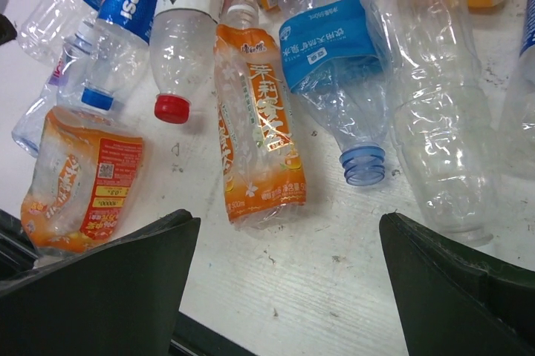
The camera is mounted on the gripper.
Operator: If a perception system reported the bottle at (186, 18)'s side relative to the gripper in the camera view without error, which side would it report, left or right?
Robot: left
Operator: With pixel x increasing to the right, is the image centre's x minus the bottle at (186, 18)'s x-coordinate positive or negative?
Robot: positive
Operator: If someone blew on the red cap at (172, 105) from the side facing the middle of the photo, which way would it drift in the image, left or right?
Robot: left
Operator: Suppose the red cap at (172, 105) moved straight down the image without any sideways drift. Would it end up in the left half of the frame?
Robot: yes
